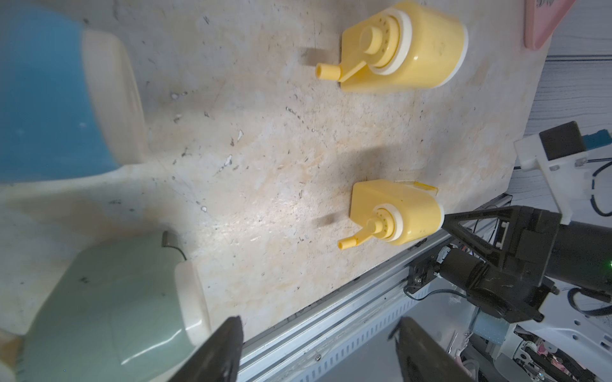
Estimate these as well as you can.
Is the surface at (93, 84) in excess of 0.04 meters from the lens? Return JSON.

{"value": true}

Depth reading at the surface at (255, 363) (metres)? Return JSON.

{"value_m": 0.254}

I want to know how far the surface at (160, 160) is from the camera. In metres, please. Return JSON.

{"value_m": 0.151}

